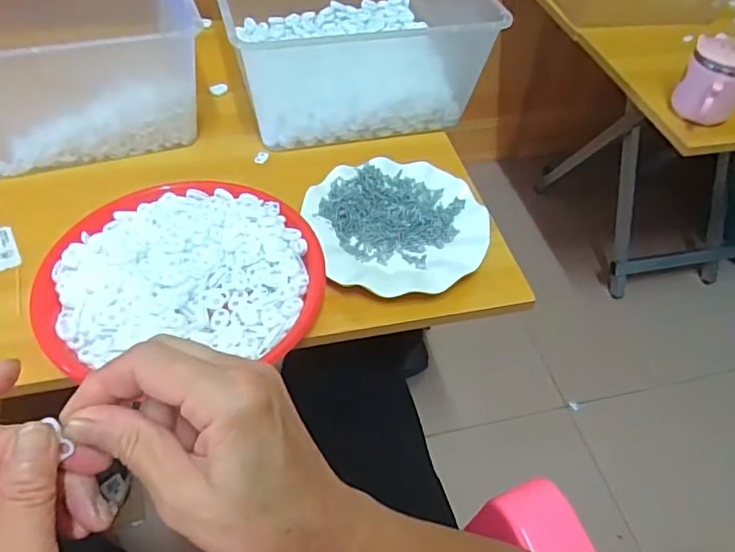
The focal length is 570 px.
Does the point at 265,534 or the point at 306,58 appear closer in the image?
the point at 265,534

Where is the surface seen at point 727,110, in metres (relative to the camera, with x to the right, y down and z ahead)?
(0.435, -0.201, 0.691)

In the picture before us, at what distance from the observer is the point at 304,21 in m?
0.761

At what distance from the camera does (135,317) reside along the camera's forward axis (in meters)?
0.455

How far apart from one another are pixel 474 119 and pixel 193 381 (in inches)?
46.97

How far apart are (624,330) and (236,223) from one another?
34.29 inches

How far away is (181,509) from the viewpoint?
0.712ft

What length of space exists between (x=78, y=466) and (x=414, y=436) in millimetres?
373

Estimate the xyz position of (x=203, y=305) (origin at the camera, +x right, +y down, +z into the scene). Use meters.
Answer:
(-0.138, 0.025, 0.479)

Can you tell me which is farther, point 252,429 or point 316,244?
point 316,244

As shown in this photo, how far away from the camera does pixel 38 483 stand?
21.9cm

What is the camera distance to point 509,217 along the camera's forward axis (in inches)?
51.03

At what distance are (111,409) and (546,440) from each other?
2.709 feet

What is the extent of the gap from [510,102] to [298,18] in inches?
28.06

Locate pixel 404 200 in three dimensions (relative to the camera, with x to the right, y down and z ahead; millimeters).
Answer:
(38, -77, 587)

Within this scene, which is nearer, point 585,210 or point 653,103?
point 653,103

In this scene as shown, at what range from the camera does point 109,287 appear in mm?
465

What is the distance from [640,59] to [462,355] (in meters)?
0.531

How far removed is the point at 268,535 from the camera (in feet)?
0.711

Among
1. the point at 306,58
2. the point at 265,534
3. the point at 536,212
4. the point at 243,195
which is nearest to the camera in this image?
the point at 265,534

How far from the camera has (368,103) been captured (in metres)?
0.667

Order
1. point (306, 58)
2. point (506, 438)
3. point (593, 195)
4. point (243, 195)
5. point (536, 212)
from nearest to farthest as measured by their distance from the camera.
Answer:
point (243, 195) < point (306, 58) < point (506, 438) < point (593, 195) < point (536, 212)

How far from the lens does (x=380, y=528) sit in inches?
9.71
